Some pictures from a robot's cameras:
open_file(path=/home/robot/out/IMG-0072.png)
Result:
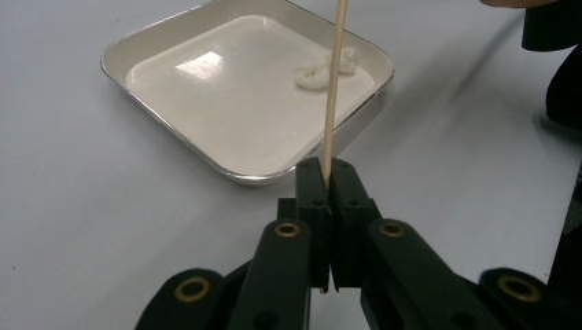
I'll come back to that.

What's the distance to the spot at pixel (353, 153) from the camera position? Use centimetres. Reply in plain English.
The spot at pixel (353, 153) has a depth from the camera of 18 centimeters.
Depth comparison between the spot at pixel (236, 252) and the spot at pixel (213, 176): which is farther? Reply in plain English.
Between the spot at pixel (213, 176) and the spot at pixel (236, 252), the one that lies farther from the camera is the spot at pixel (213, 176).
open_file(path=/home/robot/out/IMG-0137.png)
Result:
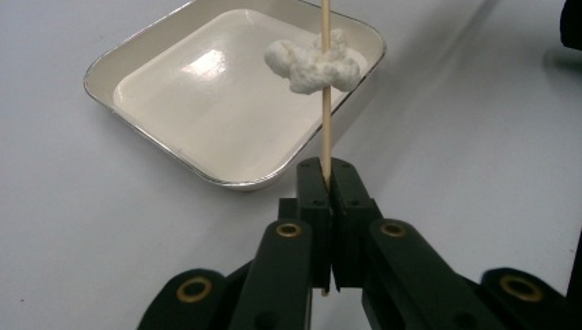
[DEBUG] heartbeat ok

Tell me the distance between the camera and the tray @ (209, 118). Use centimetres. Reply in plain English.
The range from the camera to the tray @ (209, 118) is 18 centimeters.
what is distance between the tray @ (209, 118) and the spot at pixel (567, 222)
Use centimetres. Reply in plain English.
distance from the tray @ (209, 118) to the spot at pixel (567, 222) is roughly 19 centimeters
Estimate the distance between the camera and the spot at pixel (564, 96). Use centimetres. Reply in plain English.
The camera sees the spot at pixel (564, 96) at a depth of 18 centimeters.
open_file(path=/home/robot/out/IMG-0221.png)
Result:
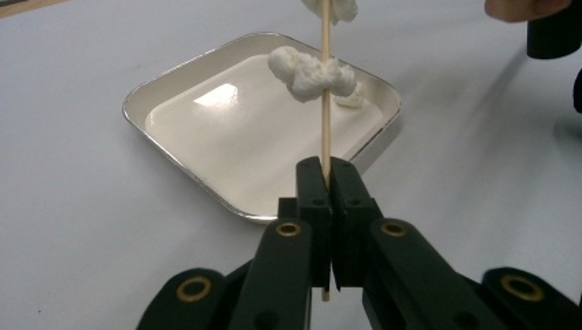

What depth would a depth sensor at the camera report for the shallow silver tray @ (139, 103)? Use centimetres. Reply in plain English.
The scene depth at the shallow silver tray @ (139, 103) is 21 centimeters.
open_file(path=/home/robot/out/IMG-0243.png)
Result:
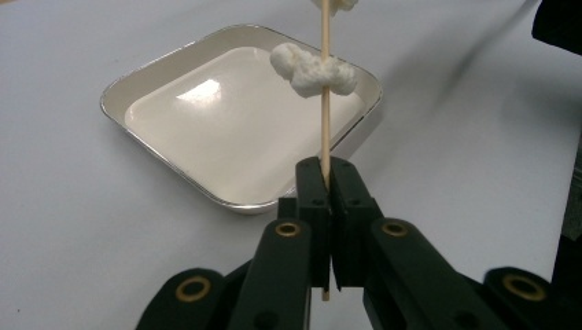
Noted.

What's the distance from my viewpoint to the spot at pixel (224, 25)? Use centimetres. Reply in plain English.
The depth of the spot at pixel (224, 25) is 30 centimeters.
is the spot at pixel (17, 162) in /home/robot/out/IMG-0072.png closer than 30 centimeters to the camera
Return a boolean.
True
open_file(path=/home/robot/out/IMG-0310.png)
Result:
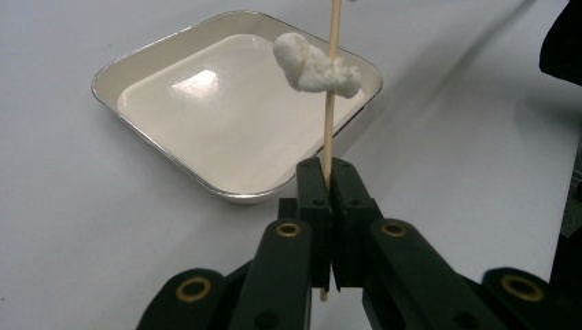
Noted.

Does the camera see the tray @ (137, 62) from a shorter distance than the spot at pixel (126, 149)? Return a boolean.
False
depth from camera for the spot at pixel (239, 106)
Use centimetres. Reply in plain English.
The scene depth at the spot at pixel (239, 106) is 20 centimeters.
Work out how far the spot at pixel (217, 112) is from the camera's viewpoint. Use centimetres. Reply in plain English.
The range from the camera to the spot at pixel (217, 112) is 20 centimeters.
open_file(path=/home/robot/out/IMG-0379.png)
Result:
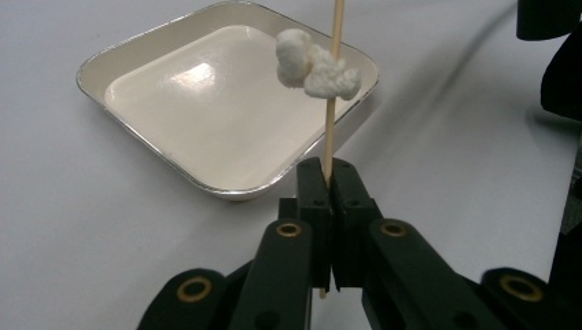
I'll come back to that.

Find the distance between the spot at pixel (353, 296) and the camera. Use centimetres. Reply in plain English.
The distance from the camera to the spot at pixel (353, 296) comes out to 13 centimeters.
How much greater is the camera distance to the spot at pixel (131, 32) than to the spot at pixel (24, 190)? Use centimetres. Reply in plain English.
Relative to the spot at pixel (24, 190), the spot at pixel (131, 32) is further back by 9 centimeters.
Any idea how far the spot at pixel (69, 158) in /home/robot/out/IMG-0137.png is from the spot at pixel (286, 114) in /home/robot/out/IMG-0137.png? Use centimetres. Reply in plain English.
The segment joining the spot at pixel (69, 158) in /home/robot/out/IMG-0137.png and the spot at pixel (286, 114) in /home/robot/out/IMG-0137.png has a length of 13 centimeters.
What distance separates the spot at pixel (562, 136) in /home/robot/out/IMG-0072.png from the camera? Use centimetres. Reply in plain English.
The distance from the camera to the spot at pixel (562, 136) in /home/robot/out/IMG-0072.png comes out to 20 centimeters.
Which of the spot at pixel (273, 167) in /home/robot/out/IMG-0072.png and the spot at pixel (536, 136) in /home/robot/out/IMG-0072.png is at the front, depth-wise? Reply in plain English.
Of the spot at pixel (273, 167) in /home/robot/out/IMG-0072.png and the spot at pixel (536, 136) in /home/robot/out/IMG-0072.png, the shallower in depth is the spot at pixel (273, 167) in /home/robot/out/IMG-0072.png.
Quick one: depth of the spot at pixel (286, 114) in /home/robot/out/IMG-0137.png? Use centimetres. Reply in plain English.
Seen from the camera, the spot at pixel (286, 114) in /home/robot/out/IMG-0137.png lies at a depth of 18 centimeters.
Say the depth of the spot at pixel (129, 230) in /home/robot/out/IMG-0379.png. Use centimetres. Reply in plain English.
The spot at pixel (129, 230) in /home/robot/out/IMG-0379.png is at a depth of 14 centimeters.
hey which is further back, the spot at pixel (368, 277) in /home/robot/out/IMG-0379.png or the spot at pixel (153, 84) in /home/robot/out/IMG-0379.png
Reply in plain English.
Of the pair the spot at pixel (368, 277) in /home/robot/out/IMG-0379.png and the spot at pixel (153, 84) in /home/robot/out/IMG-0379.png, the one farther out is the spot at pixel (153, 84) in /home/robot/out/IMG-0379.png.
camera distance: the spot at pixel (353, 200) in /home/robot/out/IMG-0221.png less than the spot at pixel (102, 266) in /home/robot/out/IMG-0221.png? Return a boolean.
True
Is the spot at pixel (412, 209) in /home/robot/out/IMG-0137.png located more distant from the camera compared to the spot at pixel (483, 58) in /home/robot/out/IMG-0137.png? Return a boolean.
False
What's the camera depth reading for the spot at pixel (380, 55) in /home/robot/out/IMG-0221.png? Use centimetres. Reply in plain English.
The spot at pixel (380, 55) in /home/robot/out/IMG-0221.png sits 28 centimeters from the camera.
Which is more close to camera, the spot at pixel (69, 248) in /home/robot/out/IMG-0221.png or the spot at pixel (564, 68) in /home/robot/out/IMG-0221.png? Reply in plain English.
For the spot at pixel (69, 248) in /home/robot/out/IMG-0221.png versus the spot at pixel (564, 68) in /home/robot/out/IMG-0221.png, closer to the camera is the spot at pixel (69, 248) in /home/robot/out/IMG-0221.png.
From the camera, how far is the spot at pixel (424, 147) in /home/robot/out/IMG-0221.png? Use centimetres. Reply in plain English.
The distance between the lens and the spot at pixel (424, 147) in /home/robot/out/IMG-0221.png is 20 centimeters.
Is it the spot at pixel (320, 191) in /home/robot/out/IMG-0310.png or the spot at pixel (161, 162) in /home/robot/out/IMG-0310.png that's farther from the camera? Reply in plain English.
From the camera's viewpoint, the farther of the spot at pixel (320, 191) in /home/robot/out/IMG-0310.png and the spot at pixel (161, 162) in /home/robot/out/IMG-0310.png is the spot at pixel (161, 162) in /home/robot/out/IMG-0310.png.
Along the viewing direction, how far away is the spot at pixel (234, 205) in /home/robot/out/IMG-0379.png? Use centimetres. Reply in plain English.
The scene depth at the spot at pixel (234, 205) in /home/robot/out/IMG-0379.png is 15 centimeters.
